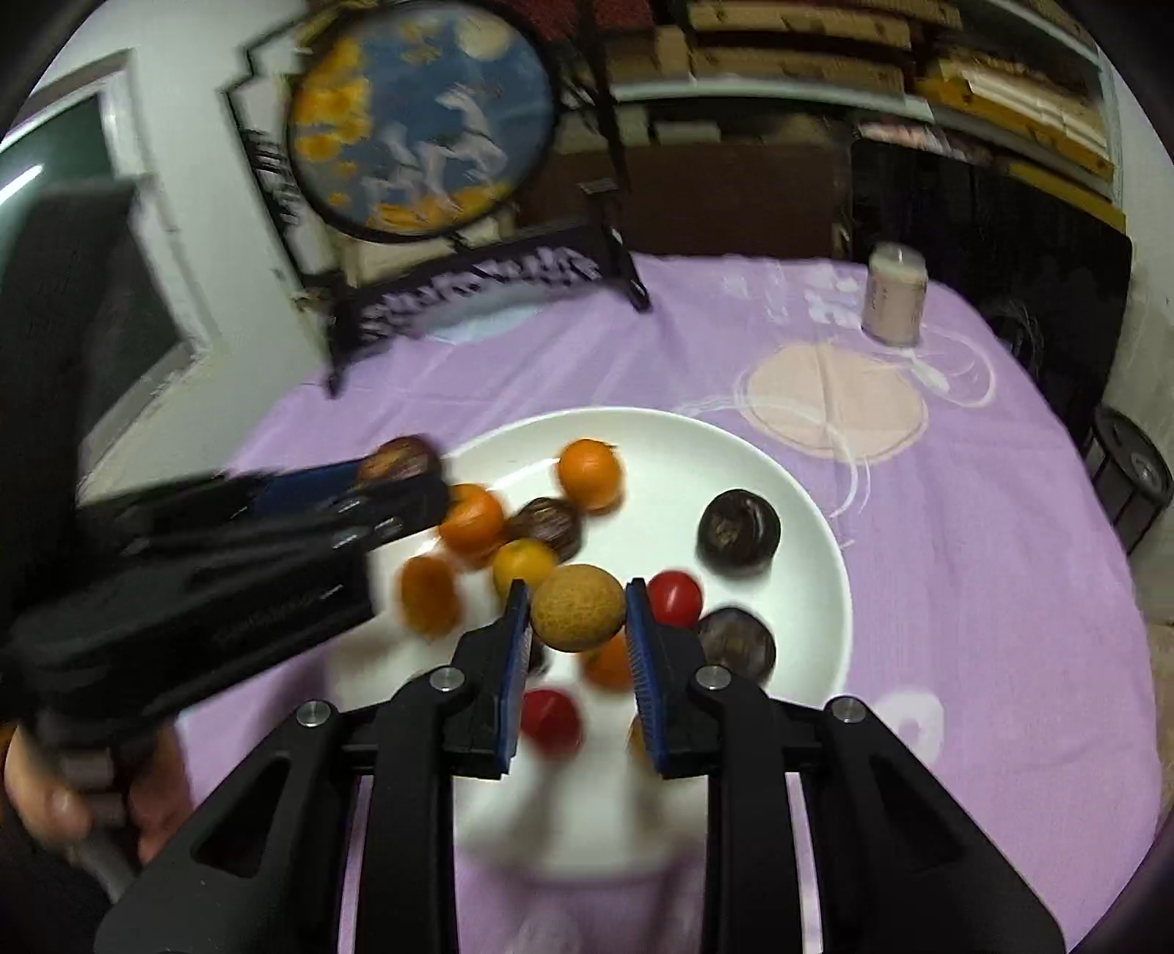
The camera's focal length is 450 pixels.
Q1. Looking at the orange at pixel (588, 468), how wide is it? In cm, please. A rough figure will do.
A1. roughly 3 cm

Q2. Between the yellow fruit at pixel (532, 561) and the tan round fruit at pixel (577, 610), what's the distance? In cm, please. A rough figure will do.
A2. roughly 10 cm

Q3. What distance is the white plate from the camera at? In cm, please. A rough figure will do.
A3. roughly 15 cm

